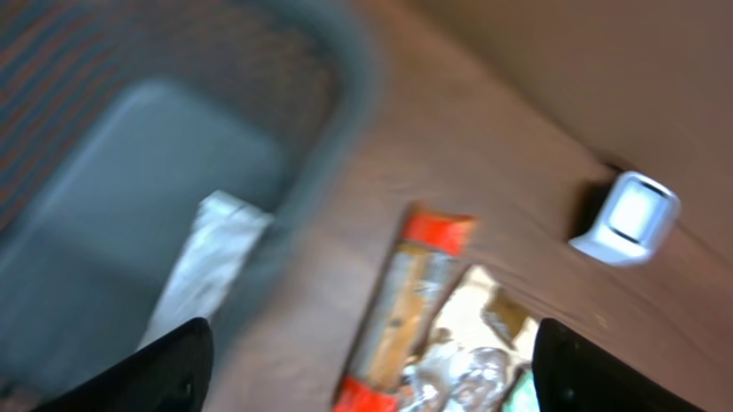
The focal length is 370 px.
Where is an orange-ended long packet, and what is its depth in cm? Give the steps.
Location: (436, 232)
Edges: (374, 302), (425, 323)
Apparent size = sqrt((425 - 374)^2 + (323 - 302)^2) = 55 px
Real size: about 6.8 cm
Distance from the camera = focal length * real size / apparent size = 370 * 6.8 / 55 = 45.7 cm
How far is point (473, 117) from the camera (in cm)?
58.2
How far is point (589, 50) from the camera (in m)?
0.49
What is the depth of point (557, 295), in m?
0.57
